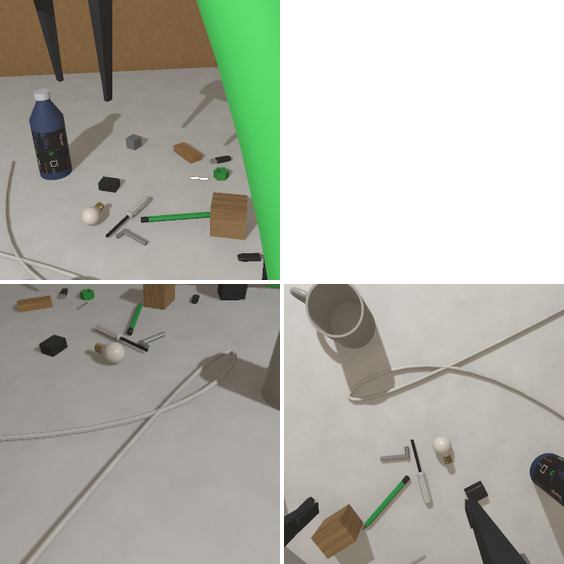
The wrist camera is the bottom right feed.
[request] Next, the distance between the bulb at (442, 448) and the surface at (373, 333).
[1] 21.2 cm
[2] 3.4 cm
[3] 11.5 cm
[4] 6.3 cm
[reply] [1] 21.2 cm
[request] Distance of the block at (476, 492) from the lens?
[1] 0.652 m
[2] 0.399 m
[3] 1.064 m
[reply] [2] 0.399 m
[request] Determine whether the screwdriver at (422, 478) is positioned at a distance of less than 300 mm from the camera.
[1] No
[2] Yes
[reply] [1] No
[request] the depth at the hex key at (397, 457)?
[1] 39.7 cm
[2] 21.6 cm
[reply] [1] 39.7 cm
